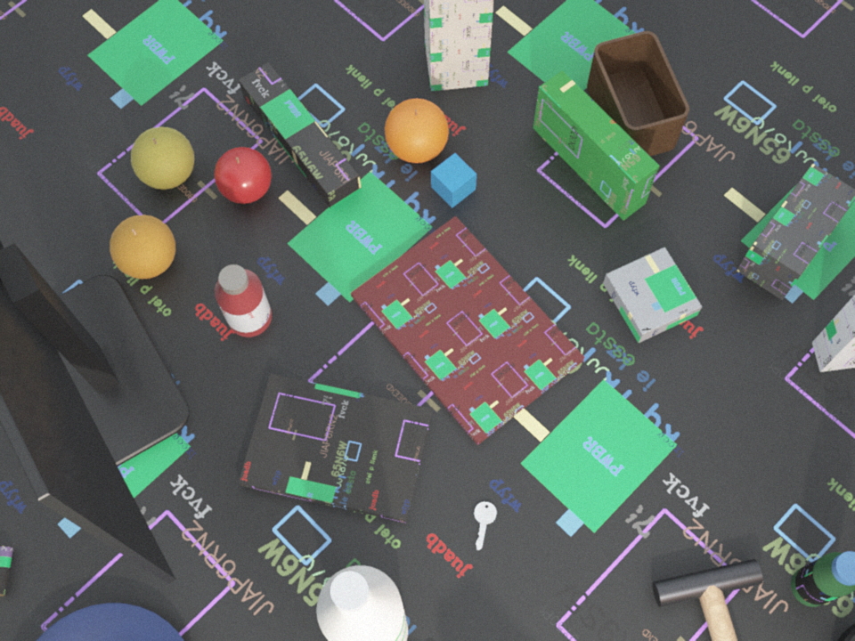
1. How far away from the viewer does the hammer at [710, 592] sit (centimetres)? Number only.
114
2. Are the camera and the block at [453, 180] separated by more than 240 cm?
No
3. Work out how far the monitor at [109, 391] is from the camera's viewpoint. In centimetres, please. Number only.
125
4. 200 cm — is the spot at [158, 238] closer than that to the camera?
Yes
